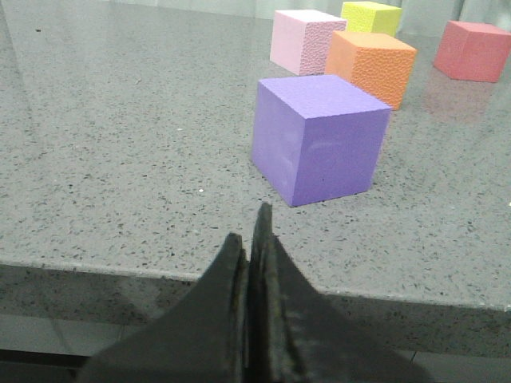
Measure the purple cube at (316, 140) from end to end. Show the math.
Real size ≈ 8.4 cm
Endpoints: (252, 140), (382, 140)
Size in pixels = 382 − 252 = 130 px
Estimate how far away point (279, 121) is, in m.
0.232
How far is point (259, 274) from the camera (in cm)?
10.9
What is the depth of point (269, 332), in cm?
7.4
